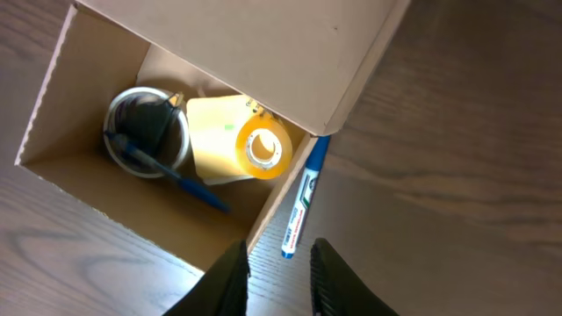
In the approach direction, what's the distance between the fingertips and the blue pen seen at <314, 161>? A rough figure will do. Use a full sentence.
The approach depth from the fingertips to the blue pen seen at <314, 161> is about 181 millimetres.

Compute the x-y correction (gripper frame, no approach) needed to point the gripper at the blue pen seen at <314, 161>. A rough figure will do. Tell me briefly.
Move 34 millimetres to the right and 50 millimetres down.

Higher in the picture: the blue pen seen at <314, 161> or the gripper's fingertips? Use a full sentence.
In the picture, the blue pen seen at <314, 161> appears higher than the gripper's fingertips.

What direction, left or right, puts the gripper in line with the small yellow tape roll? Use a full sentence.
Relative to the gripper, the small yellow tape roll is on the left.

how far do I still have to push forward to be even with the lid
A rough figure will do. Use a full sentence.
The approach-axis offset between the TCP and the lid is 133 millimetres.

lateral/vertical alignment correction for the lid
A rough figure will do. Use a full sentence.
To point right at the lid, I need to shift 10 millimetres to the right and 56 millimetres up.

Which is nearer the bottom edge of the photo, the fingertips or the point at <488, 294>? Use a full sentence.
The point at <488, 294> is nearer the bottom of the photo than the fingertips.

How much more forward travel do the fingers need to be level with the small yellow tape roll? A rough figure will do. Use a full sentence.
Depth-wise, along the approach, the small yellow tape roll lies in front of the fingers by 165 millimetres.

